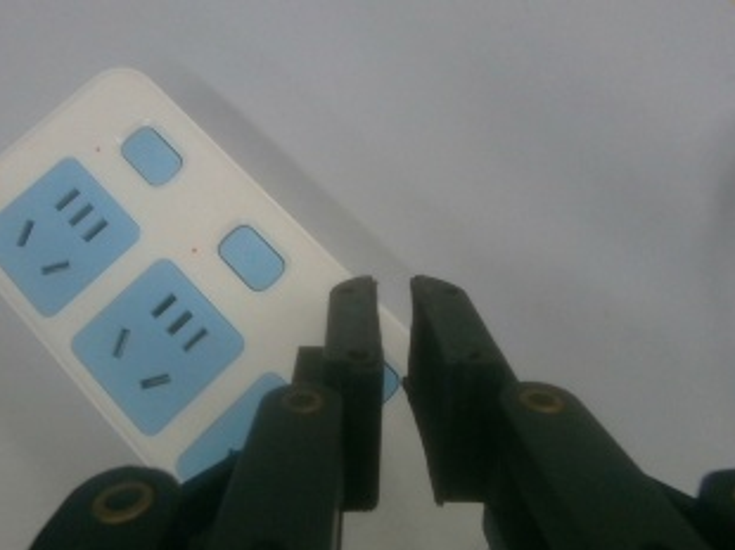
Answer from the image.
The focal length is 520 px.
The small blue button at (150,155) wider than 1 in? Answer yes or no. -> No.
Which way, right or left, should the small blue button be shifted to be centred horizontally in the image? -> Right.
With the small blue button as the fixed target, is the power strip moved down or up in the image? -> Up.
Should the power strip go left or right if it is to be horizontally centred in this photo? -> Right.
